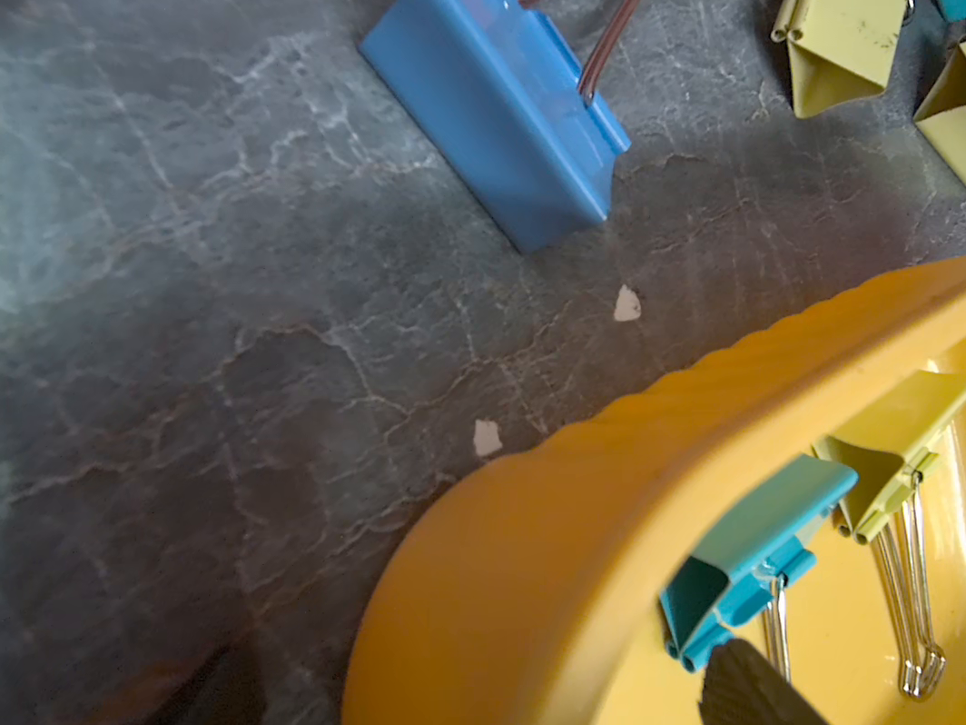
### After a pan to centre the blue clip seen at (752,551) that goes twice as far as needed, on which side of centre does the blue clip end up, right or left?
left

### To remove the blue clip from the shot by discarding one half, right or left, which half goes?
right

